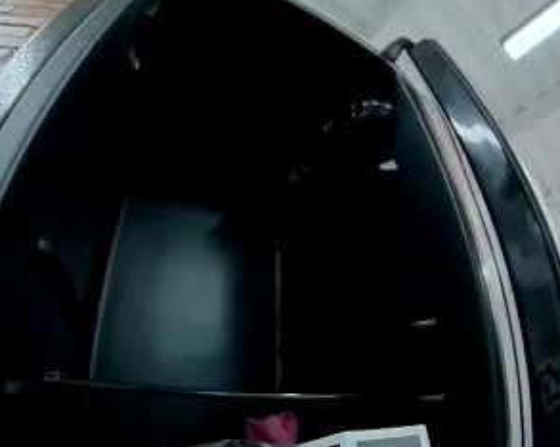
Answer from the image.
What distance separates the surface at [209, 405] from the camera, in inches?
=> 13.3 inches
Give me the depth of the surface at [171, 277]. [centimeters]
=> 40.9 centimeters
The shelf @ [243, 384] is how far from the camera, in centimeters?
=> 38.2 centimeters
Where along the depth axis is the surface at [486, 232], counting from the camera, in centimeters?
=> 25.5 centimeters
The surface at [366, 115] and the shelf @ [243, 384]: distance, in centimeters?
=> 41.8 centimeters
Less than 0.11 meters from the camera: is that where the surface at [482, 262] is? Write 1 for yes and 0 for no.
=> 0
